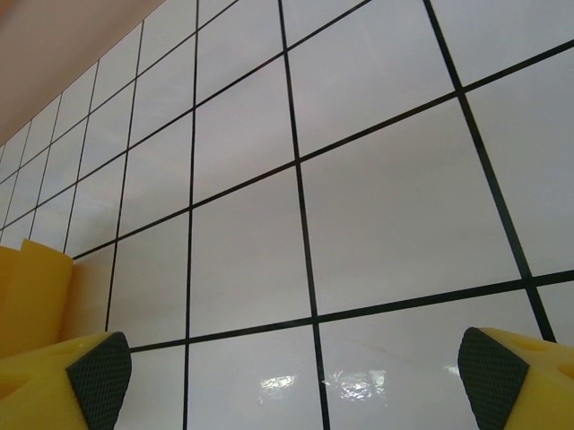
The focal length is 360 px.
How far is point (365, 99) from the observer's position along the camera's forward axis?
214 millimetres

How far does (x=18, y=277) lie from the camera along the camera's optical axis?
303mm

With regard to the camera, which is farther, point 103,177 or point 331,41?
point 103,177

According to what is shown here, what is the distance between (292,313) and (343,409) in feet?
0.179

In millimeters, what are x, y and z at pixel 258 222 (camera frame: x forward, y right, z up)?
(233, -18, -2)

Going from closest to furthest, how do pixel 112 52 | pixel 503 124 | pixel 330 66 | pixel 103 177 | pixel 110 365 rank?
pixel 110 365
pixel 503 124
pixel 330 66
pixel 103 177
pixel 112 52

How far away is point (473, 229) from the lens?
0.159 meters

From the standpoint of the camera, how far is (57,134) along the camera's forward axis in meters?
0.500

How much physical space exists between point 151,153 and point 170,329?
172 millimetres

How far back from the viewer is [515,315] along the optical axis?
0.141 meters

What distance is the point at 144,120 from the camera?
0.363 metres

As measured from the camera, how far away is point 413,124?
191 mm

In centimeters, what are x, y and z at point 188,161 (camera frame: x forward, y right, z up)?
(29.8, -8.2, 4.8)

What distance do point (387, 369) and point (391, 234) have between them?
0.211 feet

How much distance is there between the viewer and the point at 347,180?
0.670 feet

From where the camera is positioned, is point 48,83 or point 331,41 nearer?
point 331,41

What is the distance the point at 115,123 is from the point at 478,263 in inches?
15.57

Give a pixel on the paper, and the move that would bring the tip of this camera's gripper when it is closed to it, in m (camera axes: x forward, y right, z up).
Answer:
(31,287), offset (0.220, -0.230, -0.027)
